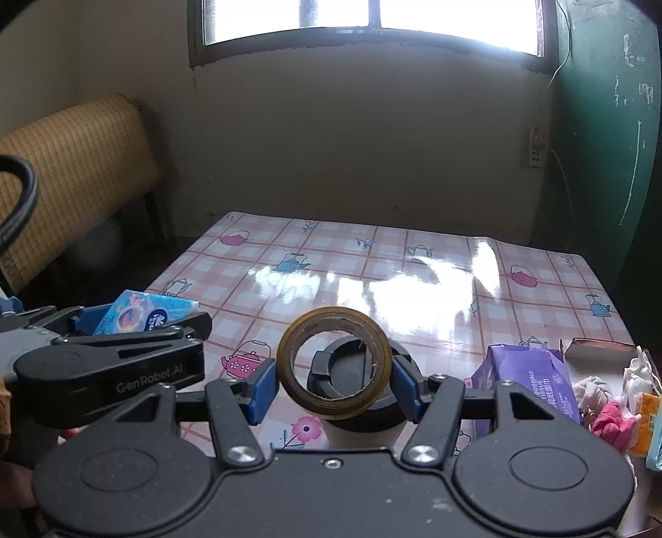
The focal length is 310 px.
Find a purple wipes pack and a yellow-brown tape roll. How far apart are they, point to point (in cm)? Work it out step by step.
Purple wipes pack: pixel (538, 371), depth: about 24.7 cm
Yellow-brown tape roll: pixel (329, 318), depth: about 14.2 cm
Difference in the image plane: about 21.4 cm
Depth difference = 24.7 - 14.2 = 10.5 cm
Total distance = sqrt(difference in the image plane^2 + depth difference^2) = sqrt(21.4^2 + 10.5^2) = 23.8 cm
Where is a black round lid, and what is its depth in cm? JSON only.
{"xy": [339, 372], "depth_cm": 21.6}
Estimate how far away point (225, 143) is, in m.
1.082
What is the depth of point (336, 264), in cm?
53.5
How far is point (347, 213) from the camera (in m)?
1.214
